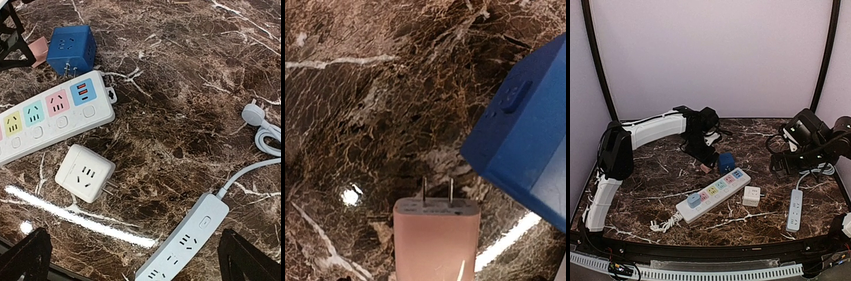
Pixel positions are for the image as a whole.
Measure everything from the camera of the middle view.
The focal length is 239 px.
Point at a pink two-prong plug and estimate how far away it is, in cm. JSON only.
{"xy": [436, 241], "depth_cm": 10.7}
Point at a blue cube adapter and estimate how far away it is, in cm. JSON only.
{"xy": [562, 137], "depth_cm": 6.7}
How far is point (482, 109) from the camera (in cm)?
12.3
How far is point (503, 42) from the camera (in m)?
0.116
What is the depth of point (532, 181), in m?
0.069
